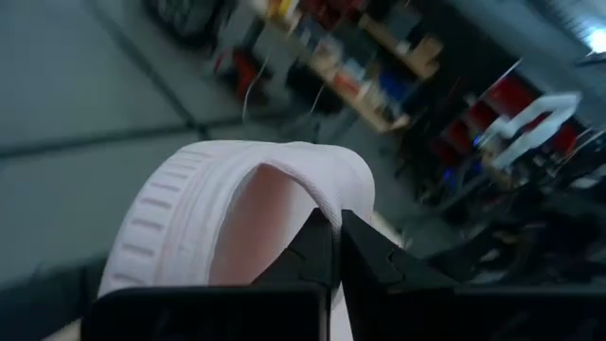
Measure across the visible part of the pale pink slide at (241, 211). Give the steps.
Physical size ≈ 10.2 cm
Edge pixels: (123, 221), (373, 201)
Apparent size = √((373 − 123)² + (221 − 201)²) = 251 px
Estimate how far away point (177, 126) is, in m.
2.168
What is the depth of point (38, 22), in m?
2.049
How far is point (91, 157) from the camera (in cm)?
159.2
